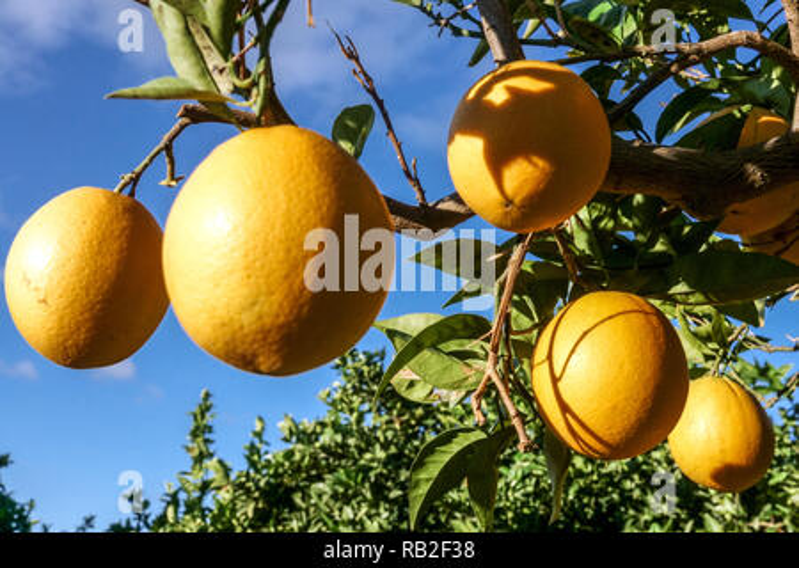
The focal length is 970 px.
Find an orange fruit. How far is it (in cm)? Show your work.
Pixel: (274, 251)
Opposite edges: (261, 373), (288, 126)
Apparent size = sqrt((288 - 261)^2 + (373 - 126)^2) = 248 px
True size ≈ 8.5 cm
Distance from the camera = focal length * true size / apparent size = 970 * 8.5 / 248 = 33.2 cm
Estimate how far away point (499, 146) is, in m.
0.399
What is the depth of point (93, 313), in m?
0.386
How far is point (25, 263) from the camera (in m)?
0.397
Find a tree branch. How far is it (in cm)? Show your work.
Pixel: (494, 350)
Opposite edges: (519, 448), (528, 233)
Apparent size = sqrt((528 - 519)^2 + (448 - 233)^2) = 215 px
True size ≈ 10.6 cm
Distance from the camera = focal length * true size / apparent size = 970 * 10.6 / 215 = 47.8 cm
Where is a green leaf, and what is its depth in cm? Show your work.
Pixel: (169, 91)
Opposite edges: (107, 94), (229, 100)
Apparent size = sqrt((229 - 107)^2 + (100 - 94)^2) = 122 px
True size ≈ 4.2 cm
Distance from the camera = focal length * true size / apparent size = 970 * 4.2 / 122 = 33.4 cm
